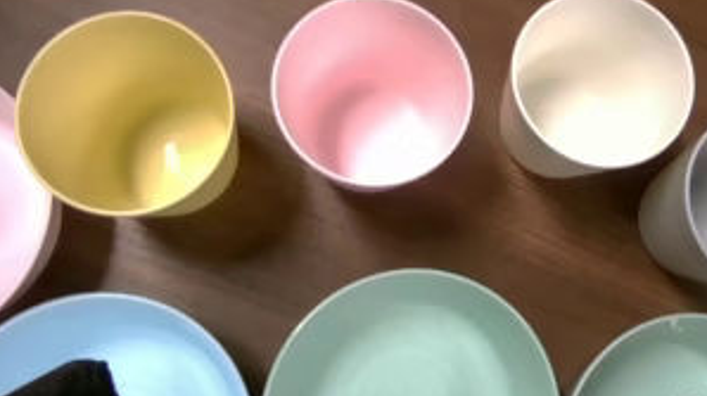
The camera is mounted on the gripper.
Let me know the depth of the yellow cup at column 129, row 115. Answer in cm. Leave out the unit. 37.1
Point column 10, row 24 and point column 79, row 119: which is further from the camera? point column 10, row 24
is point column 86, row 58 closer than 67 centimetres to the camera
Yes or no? Yes.
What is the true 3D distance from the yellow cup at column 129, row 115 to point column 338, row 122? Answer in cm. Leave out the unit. 9.4
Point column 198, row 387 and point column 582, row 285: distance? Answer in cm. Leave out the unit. 18.1
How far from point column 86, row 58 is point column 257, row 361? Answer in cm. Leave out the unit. 14.9
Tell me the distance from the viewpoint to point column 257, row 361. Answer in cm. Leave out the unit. 36.5
